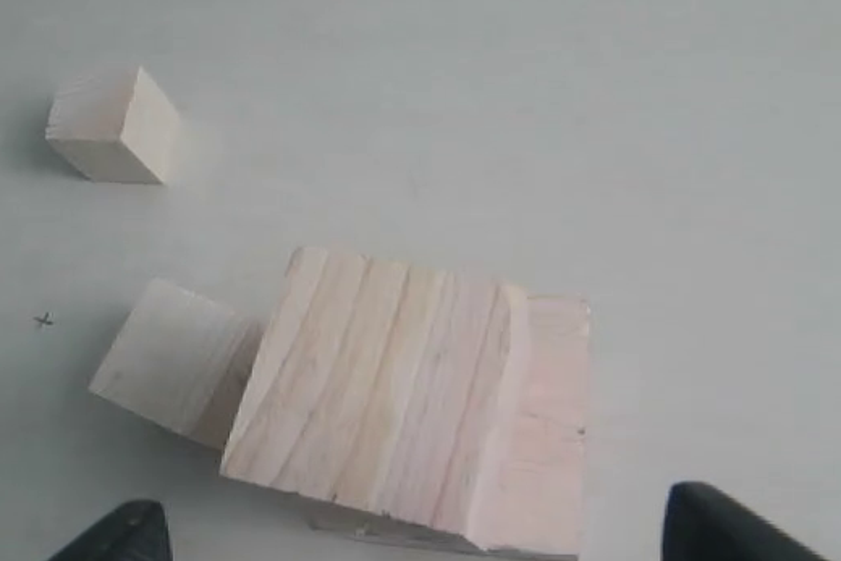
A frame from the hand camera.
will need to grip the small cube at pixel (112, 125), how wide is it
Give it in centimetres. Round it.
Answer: 6 centimetres, roughly.
